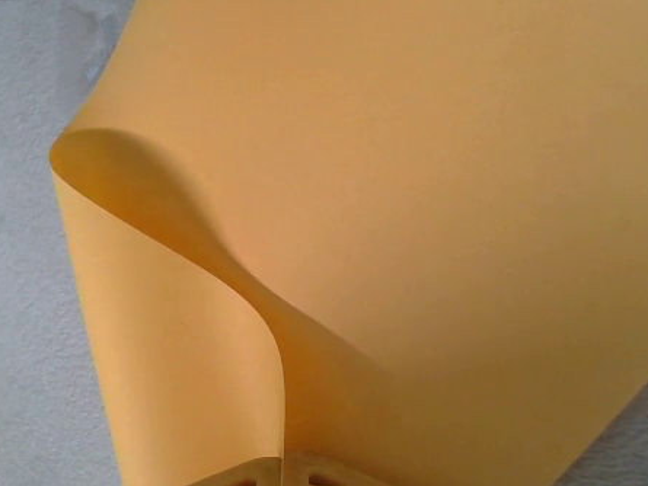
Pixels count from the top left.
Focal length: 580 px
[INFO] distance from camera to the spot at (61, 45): 11 cm.
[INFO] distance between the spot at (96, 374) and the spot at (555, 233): 9 cm.
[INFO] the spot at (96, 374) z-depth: 11 cm.
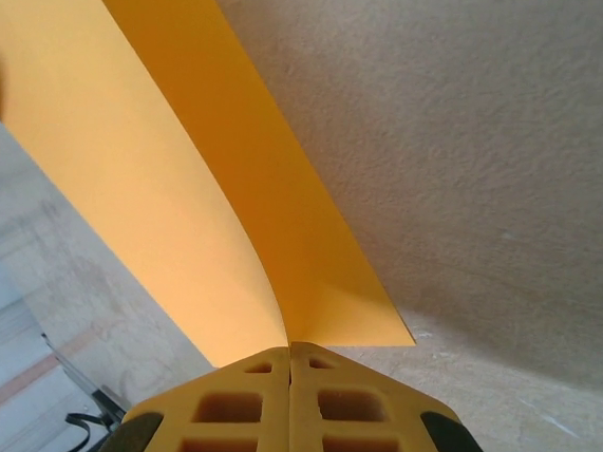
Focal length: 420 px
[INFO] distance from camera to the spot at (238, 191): 10 cm.
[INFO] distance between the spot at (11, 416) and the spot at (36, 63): 75 cm.
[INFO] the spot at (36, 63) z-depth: 11 cm.
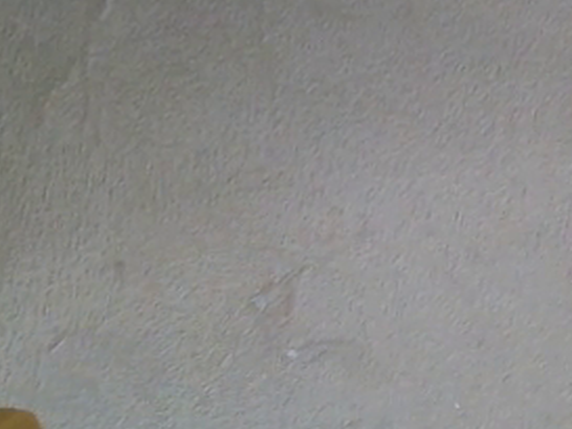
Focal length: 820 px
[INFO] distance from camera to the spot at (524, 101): 16 cm.
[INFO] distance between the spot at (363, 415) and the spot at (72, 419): 5 cm.
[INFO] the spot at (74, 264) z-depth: 14 cm.
